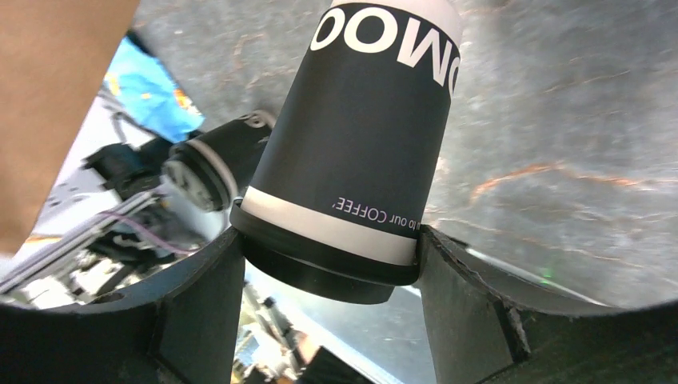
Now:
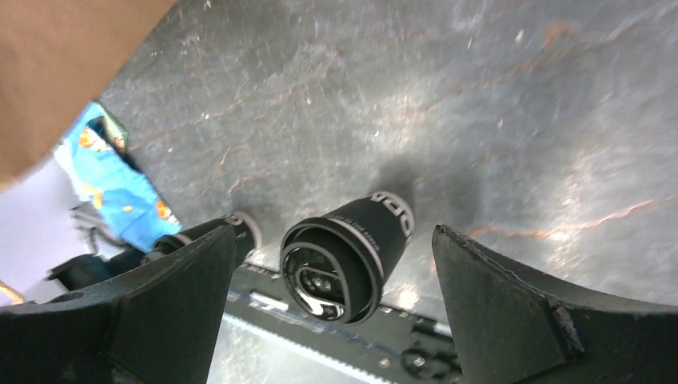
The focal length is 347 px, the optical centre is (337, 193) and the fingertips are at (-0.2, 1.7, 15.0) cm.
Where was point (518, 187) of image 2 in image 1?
[610, 123]
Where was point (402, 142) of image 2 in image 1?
[462, 46]
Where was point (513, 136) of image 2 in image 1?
[628, 53]
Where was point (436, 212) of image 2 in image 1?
[490, 139]
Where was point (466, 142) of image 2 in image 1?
[552, 55]
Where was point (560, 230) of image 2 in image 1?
[650, 182]
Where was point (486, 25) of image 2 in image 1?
out of view
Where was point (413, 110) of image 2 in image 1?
[484, 2]
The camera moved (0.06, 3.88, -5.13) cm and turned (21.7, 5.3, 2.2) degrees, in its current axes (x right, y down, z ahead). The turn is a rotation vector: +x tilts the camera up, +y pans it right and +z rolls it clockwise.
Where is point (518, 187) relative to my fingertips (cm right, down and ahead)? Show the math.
Match in image 1: (610, 123)
Lens distortion: small
With the camera's turn undone = (610, 123) rotated by (-21.7, -5.3, -2.2) degrees = (559, 247)
Disparity in y = 247 - 187 = 60 px
Pixels from centre = 247 - 193 = 54 px
Depth = (focal length * move down - pixels from centre * move ahead) / disparity = (347 * 3.88 - 54 * (-5.13)) / 60 = (1346.36 - (-277.02)) / 60 = 1623.38 / 60 = 27.1 cm
Right of the camera = (x - centre x) * depth / focal length = (518 - 337) * 27.1 / 347 = 14.1 cm
Down from the camera = (y - centre y) * depth / focal length = (187 - 193) * 27.1 / 347 = -0.5 cm
Offset = (right, down, depth) - fingertips = (14.1, -0.5, 27.1) - (-0.2, 1.7, 15.0) = (14.3, -2.2, 12.1) cm
Is that point where the fingertips would close? no
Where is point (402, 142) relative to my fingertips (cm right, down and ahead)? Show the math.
Match in image 1: (462, 46)
Lens distortion: small
With the camera's turn undone = (462, 46) rotated by (-21.7, -5.3, -2.2) degrees = (415, 184)
Disparity in y = 184 - 142 = 42 px
Pixels from centre = 184 - 193 = -9 px
Depth = (focal length * move down - pixels from centre * move ahead) / disparity = (347 * 3.88 - (-9) * (-5.13)) / 42 = (1346.36 - 46.17) / 42 = 1300.19 / 42 = 31.0 cm
Right of the camera = (x - centre x) * depth / focal length = (402 - 337) * 31.0 / 347 = 5.8 cm
Down from the camera = (y - centre y) * depth / focal length = (142 - 193) * 31.0 / 347 = -4.6 cm
Offset = (right, down, depth) - fingertips = (5.8, -4.6, 31.0) - (-0.2, 1.7, 15.0) = (6.0, -6.3, 16.0) cm
Is that point where the fingertips would close? no
